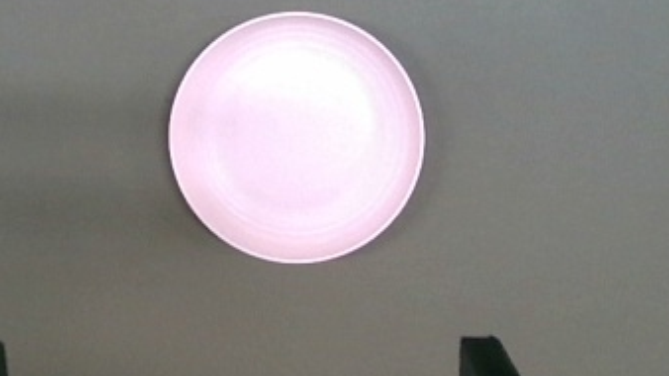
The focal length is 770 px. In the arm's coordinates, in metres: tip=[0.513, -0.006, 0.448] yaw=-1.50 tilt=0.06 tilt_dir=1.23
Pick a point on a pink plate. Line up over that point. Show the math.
Pink plate: at (297, 135)
Where the gripper would land: (298, 101)
Offset right in the picture ≈ -0.001 m
Offset up in the picture ≈ -0.027 m
Picture right, in the arm's axes = (cos(yaw), sin(yaw)) = (cos(-1.50), sin(-1.50)) = (0.071, -0.997)
Picture up, in the arm's axes = (-sin(yaw), cos(yaw)) = (0.997, 0.071)
Move = offset right × picture right + offset up × picture up = -0.001 × (0.071, -0.997) + (-0.027) × (0.997, 0.071) = (-0.027, -0.001) m
Goal = tip + move = (0.513, -0.006) + (-0.027, -0.001) = (0.486, -0.007) m
Distance to move = √((-0.027)² + (-0.001)²) = 0.027 m
Lined up before the move (within 0.02 m)? 0.027 ≥ 0.02, so no
